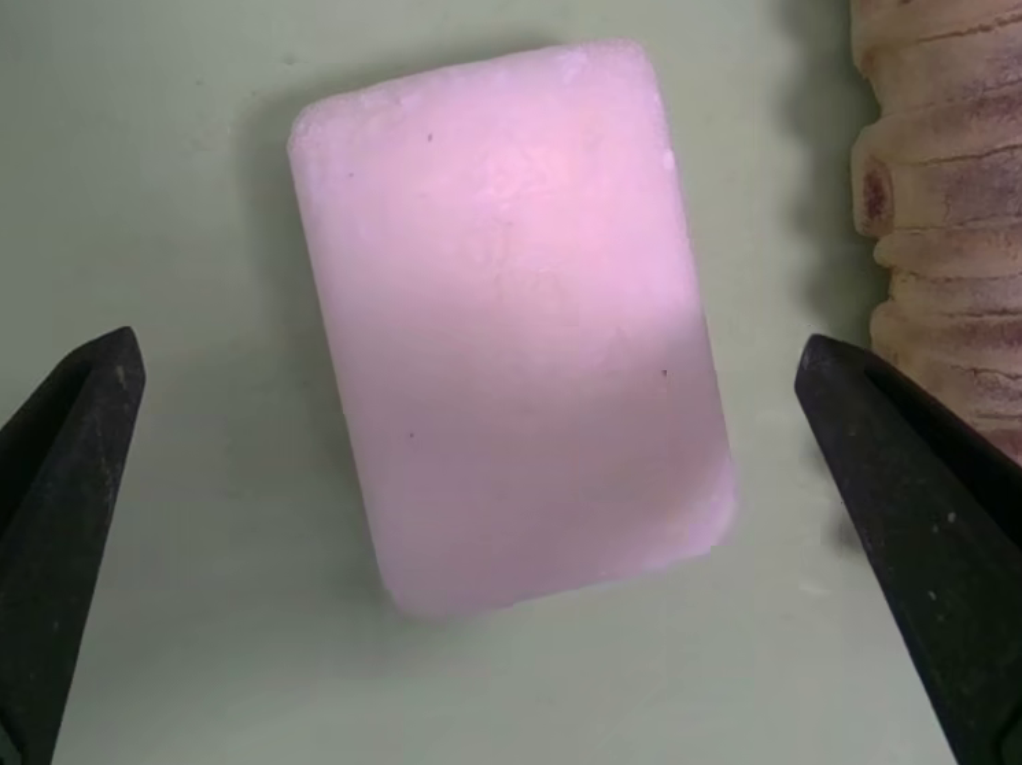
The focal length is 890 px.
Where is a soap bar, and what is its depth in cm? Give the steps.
Location: (486, 170)
Edges: (461, 64), (574, 587)
Apparent span = √((574 − 461)² + (587 − 64)²) = 535 px
Actual span ≈ 8.4 cm
Depth = focal length × actual span ÷ apparent span = 890 × 8.4 ÷ 535 = 14.0 cm
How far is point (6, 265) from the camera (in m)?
0.159
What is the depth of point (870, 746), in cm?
17.4
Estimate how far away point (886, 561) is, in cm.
10.3
